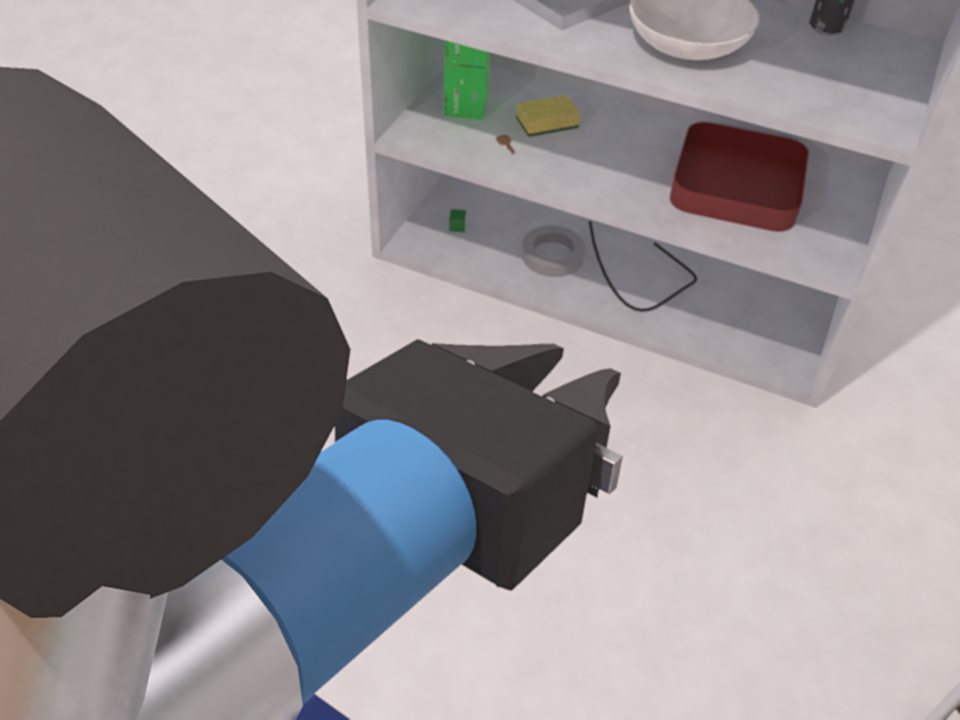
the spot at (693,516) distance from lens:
57.3 in
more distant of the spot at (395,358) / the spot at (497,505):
The spot at (395,358)
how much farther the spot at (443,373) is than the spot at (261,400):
5.8 in
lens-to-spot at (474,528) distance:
11.8 in
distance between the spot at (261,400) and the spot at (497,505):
4.8 in
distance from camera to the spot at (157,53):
89.0 in
